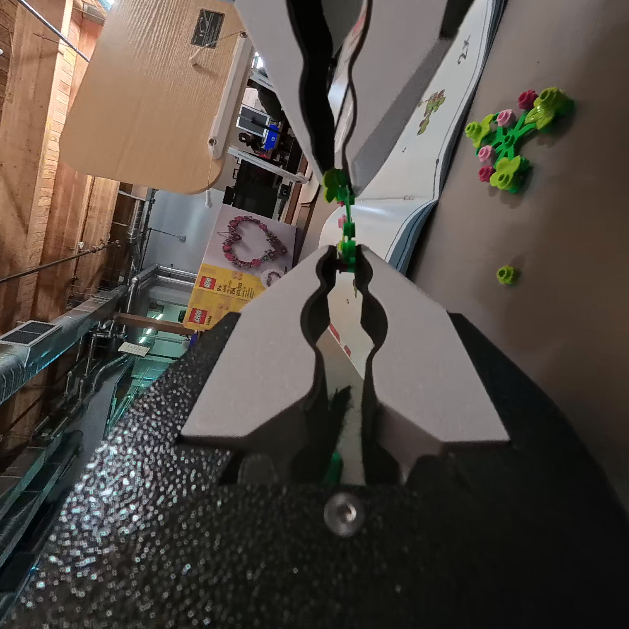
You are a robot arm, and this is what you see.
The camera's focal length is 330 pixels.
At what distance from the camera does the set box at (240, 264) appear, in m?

0.54 m

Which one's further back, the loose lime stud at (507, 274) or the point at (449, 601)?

the loose lime stud at (507, 274)

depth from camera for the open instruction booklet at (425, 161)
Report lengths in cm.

20 cm

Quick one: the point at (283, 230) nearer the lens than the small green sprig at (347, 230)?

no

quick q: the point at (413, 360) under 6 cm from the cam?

no

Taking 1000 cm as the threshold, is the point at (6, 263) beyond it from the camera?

no

